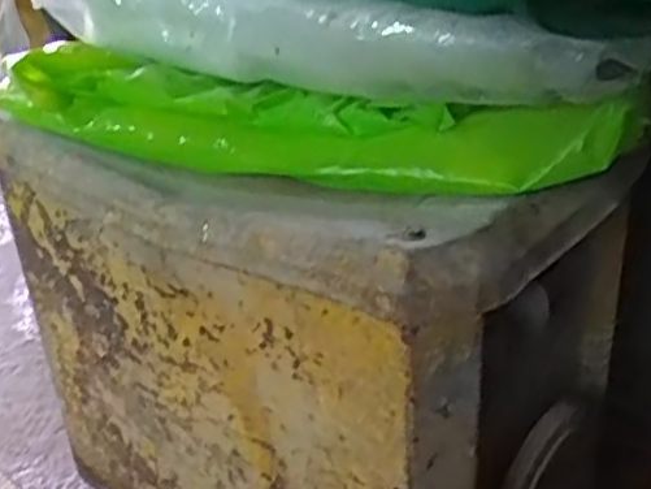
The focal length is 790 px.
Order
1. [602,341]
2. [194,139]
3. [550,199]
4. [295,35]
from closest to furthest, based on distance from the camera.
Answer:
[550,199], [295,35], [194,139], [602,341]

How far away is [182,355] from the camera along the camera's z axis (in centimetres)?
69.8

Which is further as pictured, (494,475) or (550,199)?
(494,475)

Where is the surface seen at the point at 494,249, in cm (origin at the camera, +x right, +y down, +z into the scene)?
(10.6, 0.3, 50.4)

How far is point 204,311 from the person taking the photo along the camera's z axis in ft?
2.130

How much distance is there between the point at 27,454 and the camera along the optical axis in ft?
3.635

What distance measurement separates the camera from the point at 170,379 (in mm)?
726

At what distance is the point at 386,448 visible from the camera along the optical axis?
56.2 centimetres

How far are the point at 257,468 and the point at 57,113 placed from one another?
1.208ft

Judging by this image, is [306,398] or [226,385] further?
[226,385]

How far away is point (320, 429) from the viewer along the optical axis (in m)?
0.608

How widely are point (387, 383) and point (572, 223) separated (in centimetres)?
16.3

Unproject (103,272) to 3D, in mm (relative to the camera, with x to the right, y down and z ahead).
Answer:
(-207, 26, 729)

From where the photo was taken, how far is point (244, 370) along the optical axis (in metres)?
0.648

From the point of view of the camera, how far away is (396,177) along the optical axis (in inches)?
22.05

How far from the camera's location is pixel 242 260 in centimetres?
56.3

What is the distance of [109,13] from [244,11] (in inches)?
8.41

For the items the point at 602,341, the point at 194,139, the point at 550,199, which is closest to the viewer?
the point at 550,199

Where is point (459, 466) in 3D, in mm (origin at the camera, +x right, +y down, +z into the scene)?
(95, 157, 566)

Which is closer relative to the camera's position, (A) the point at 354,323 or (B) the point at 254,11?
(A) the point at 354,323

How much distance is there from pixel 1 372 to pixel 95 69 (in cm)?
73.8

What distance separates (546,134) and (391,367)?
0.194 metres

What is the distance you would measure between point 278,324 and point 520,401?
0.208 meters
